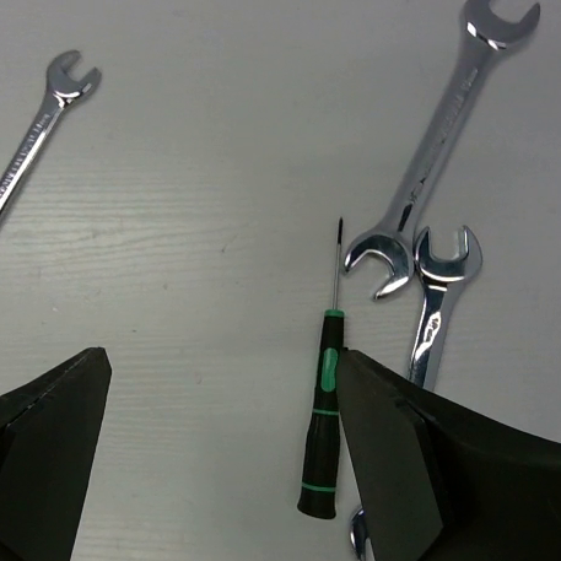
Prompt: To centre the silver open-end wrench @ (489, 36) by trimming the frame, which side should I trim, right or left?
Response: left

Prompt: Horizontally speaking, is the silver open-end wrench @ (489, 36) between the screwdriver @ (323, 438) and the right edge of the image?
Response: yes

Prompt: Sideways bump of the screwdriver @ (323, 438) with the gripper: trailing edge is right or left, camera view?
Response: left

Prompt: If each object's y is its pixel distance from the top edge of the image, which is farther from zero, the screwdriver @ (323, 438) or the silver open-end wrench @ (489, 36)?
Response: the screwdriver

